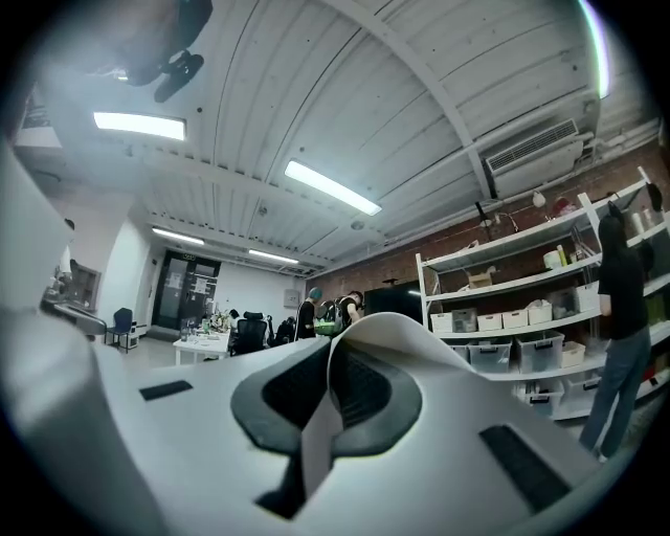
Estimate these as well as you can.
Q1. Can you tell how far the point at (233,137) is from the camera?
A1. In camera coordinates, the point at (233,137) has a depth of 1233 millimeters.

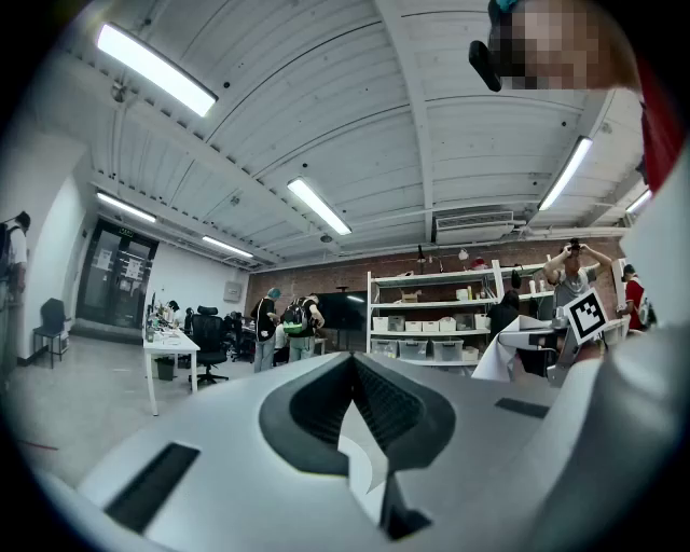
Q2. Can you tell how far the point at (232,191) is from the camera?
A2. In camera coordinates, the point at (232,191) has a depth of 1943 millimeters.

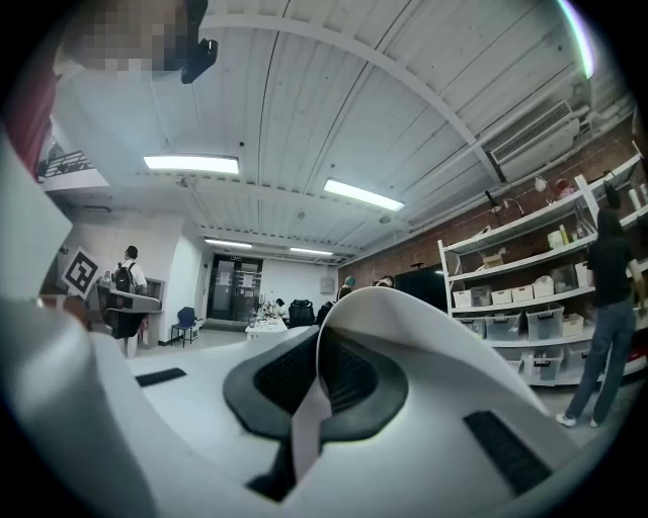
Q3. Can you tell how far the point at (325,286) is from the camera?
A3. In camera coordinates, the point at (325,286) has a depth of 5406 millimeters.

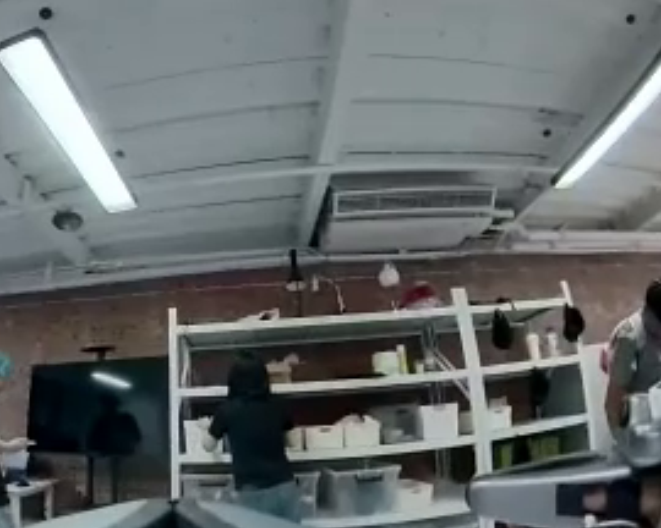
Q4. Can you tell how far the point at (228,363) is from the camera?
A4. In camera coordinates, the point at (228,363) has a depth of 2776 millimeters.

